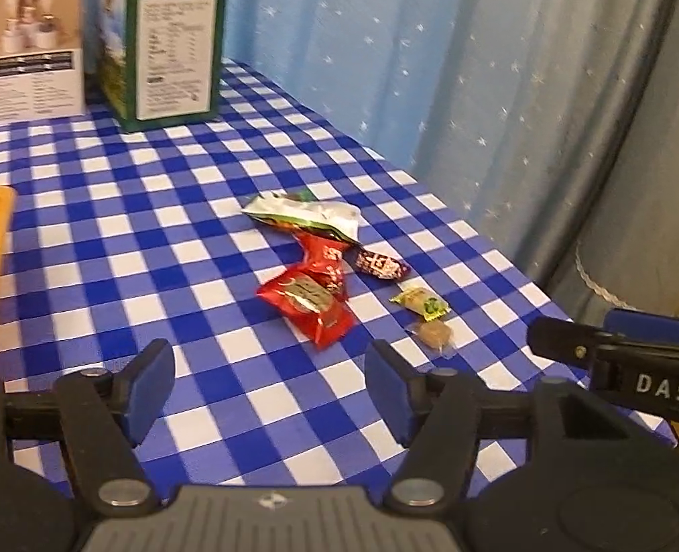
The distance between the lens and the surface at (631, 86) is 108.1 centimeters.
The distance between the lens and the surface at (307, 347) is 37.0 centimeters.
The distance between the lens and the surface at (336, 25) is 90.0 centimeters.
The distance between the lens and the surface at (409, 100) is 109.7 centimeters.
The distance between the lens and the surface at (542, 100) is 109.0 centimeters.
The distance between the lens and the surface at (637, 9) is 97.4 centimeters.
